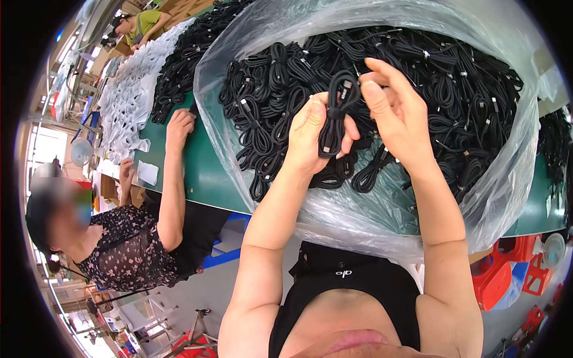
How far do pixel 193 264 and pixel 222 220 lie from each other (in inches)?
8.65

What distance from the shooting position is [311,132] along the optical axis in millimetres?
213

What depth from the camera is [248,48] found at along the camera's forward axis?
0.328 m

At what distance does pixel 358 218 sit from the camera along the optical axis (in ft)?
1.078

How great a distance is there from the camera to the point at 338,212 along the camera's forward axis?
1.087 feet

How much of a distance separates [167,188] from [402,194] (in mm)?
551

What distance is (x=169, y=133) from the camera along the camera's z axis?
38.4 cm

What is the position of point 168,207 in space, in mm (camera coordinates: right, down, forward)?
(-339, 61, 373)

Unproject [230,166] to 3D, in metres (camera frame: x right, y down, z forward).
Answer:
(-0.143, -0.035, 0.348)

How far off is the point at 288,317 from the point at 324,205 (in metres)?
0.208

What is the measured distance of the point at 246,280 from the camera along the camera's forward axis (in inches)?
10.58

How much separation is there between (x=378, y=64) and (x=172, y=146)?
48.4 centimetres

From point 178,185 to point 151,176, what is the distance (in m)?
0.210

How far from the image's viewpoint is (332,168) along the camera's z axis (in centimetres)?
33.8

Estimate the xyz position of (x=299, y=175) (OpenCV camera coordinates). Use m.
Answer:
(-0.003, -0.011, 0.257)

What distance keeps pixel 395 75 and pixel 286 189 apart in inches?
8.38

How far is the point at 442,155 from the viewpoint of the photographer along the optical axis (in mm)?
254

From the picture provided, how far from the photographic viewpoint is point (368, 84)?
14.2 centimetres
